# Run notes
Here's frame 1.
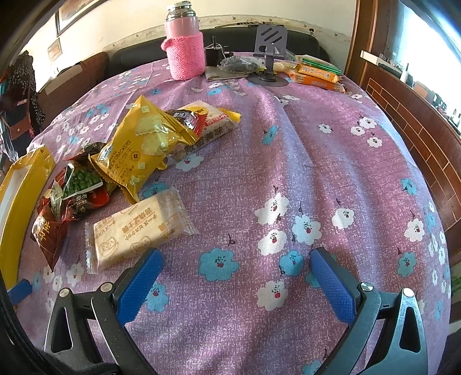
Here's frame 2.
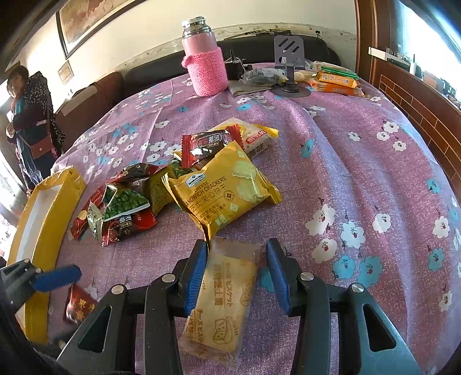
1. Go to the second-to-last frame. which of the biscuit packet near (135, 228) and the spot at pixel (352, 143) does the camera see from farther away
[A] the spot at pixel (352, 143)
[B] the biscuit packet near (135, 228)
A
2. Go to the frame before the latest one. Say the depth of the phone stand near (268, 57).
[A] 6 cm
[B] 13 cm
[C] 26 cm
C
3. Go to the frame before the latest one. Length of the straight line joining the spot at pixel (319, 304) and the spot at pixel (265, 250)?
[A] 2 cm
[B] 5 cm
B
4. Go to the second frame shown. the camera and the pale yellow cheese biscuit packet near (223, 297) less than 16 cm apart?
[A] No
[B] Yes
B
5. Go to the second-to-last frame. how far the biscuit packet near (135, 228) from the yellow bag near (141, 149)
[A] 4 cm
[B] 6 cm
B
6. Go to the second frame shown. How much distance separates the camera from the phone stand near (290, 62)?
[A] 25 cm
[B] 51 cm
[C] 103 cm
A
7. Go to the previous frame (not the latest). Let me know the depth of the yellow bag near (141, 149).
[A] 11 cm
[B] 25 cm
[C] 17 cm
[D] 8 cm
A
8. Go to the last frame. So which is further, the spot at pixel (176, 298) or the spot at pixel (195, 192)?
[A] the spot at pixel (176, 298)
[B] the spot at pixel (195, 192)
B
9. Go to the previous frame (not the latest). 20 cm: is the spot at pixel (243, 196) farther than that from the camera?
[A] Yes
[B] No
B
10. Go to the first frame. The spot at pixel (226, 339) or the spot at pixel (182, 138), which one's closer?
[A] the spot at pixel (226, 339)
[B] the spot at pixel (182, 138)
A
